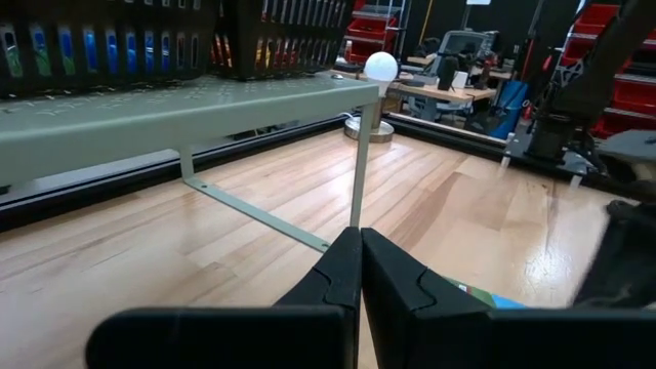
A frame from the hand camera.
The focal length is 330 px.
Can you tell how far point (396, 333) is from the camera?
67 millimetres
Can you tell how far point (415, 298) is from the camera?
62 millimetres
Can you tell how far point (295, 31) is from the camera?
192 millimetres
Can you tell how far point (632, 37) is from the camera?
418 millimetres
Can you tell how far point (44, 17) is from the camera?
102 millimetres
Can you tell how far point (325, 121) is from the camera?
664 millimetres
